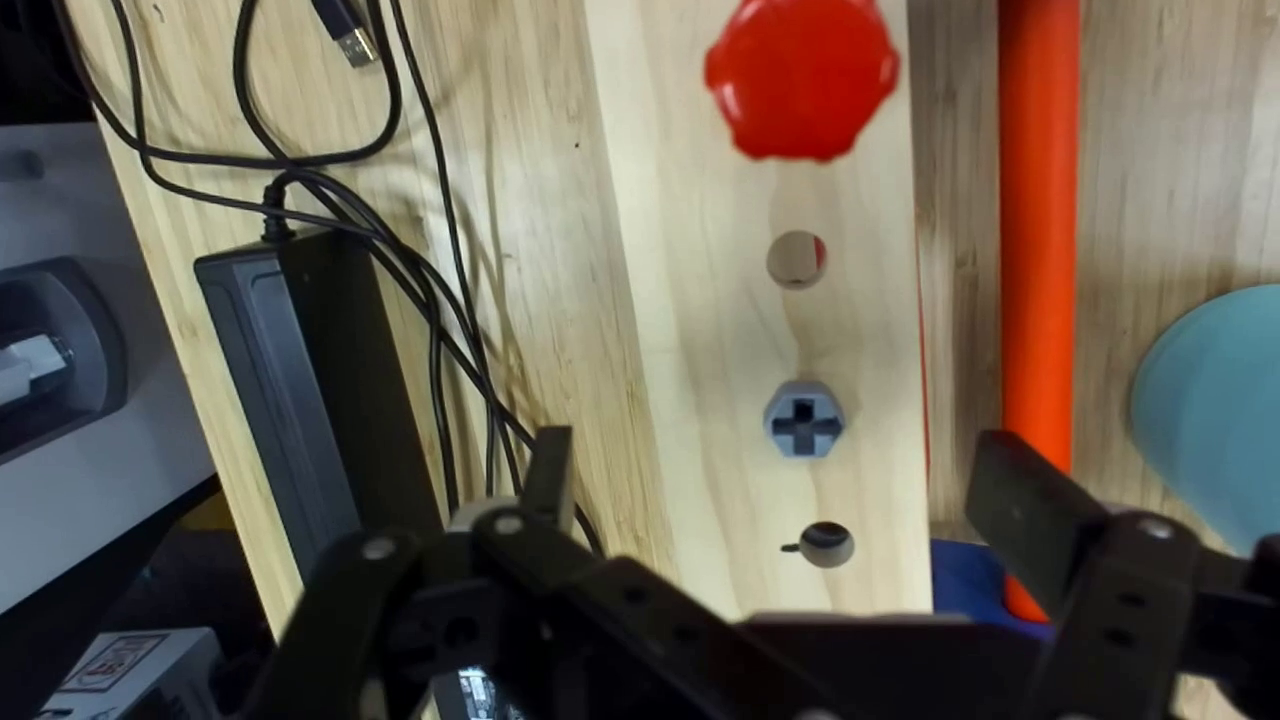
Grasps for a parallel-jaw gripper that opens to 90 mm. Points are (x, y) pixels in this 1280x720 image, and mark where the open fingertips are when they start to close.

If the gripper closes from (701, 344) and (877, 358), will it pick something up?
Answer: No

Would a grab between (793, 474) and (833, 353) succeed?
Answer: Yes

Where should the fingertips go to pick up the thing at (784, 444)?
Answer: [[721, 410], [894, 414]]

